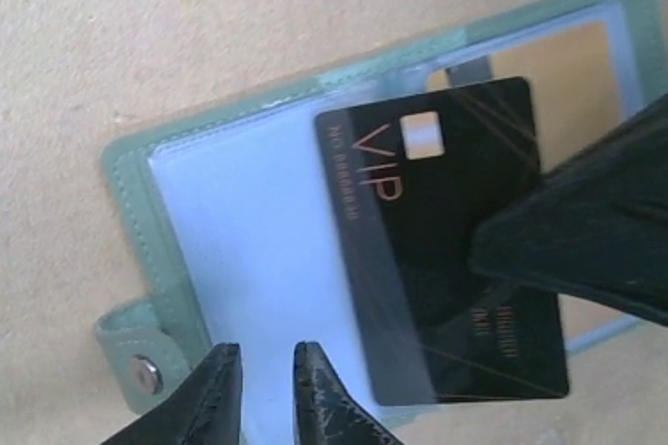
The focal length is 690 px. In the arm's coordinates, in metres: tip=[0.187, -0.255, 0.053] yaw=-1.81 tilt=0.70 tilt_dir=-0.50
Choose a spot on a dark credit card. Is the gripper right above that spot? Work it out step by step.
Dark credit card: at (438, 236)
Spot straight below the gripper: (241, 311)
Offset right in the image ≈ 0.050 m
Offset up in the image ≈ 0.022 m
Image right, in the arm's axes = (cos(yaw), sin(yaw)) = (cos(-1.81), sin(-1.81)) = (-0.237, -0.972)
Image up, in the arm's axes = (-sin(yaw), cos(yaw)) = (0.972, -0.237)
Move = offset right * image right + offset up * image up = 0.050 * (-0.237, -0.972) + 0.022 * (0.972, -0.237) = (0.010, -0.054) m
Target = tip + move = (0.187, -0.255) + (0.010, -0.054) = (0.197, -0.309) m
Distance to move = sqrt(0.010^2 + (-0.054)^2) = 0.055 m
Lined up (within 0.02 m)? 0.055 >= 0.02, so no
